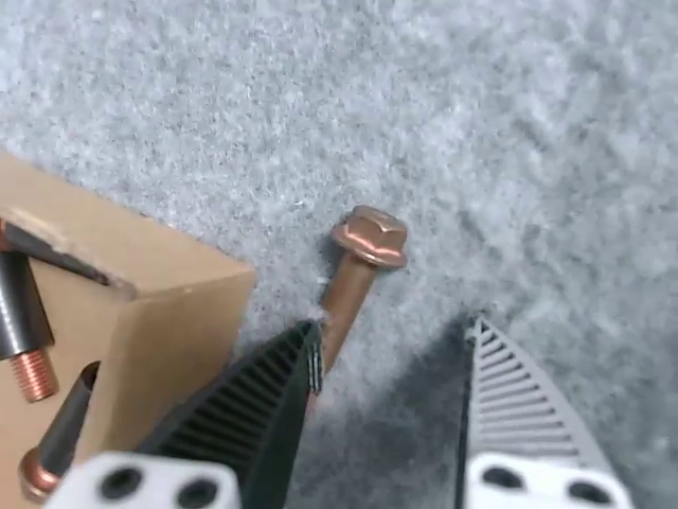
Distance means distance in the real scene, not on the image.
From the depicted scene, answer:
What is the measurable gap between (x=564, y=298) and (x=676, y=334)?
0.96 inches

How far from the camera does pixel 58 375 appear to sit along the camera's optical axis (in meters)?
0.165

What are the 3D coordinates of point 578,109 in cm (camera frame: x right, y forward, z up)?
(5.5, 11.0, 3.3)

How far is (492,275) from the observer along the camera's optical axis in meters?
0.120

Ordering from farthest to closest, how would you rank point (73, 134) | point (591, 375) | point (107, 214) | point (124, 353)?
point (73, 134) > point (107, 214) > point (591, 375) > point (124, 353)

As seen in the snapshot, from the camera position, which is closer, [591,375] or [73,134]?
[591,375]

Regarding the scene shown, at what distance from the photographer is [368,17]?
0.404ft

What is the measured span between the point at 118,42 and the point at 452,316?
0.128 metres

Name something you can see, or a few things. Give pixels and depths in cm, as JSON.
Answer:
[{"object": "loose bolt", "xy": [362, 260], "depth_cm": 11.8}]

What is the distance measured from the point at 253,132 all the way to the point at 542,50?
0.077 metres

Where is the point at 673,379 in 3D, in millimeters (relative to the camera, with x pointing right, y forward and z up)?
(76, 109, -29)

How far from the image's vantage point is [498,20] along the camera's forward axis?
114mm

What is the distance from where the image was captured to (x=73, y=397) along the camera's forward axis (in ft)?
0.478

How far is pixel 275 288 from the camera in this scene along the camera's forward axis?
0.139 meters

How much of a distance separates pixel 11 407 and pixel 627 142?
211 mm

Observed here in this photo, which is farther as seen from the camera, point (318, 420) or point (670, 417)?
point (318, 420)

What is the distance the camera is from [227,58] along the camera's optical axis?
13.6cm

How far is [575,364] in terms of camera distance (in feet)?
0.379
